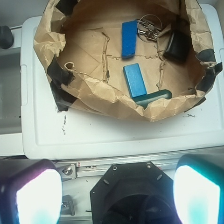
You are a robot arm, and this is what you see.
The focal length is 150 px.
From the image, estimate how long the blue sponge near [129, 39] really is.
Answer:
7.2 cm
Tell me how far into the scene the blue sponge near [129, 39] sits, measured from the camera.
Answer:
29.0 cm
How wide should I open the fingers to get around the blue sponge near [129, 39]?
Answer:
2.7 cm
